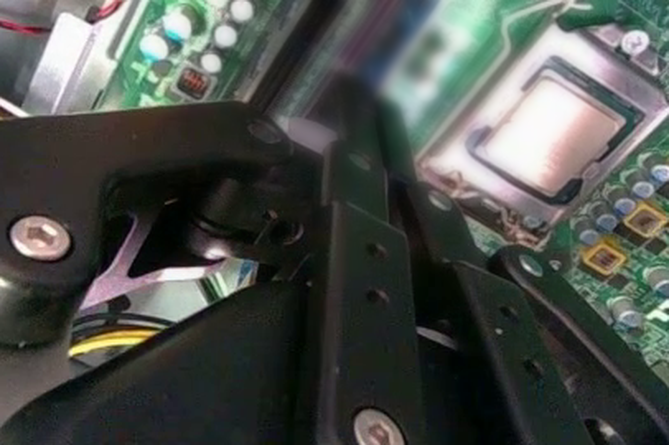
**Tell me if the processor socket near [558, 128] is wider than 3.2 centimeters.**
yes

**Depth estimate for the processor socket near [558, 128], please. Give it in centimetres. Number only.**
18.8

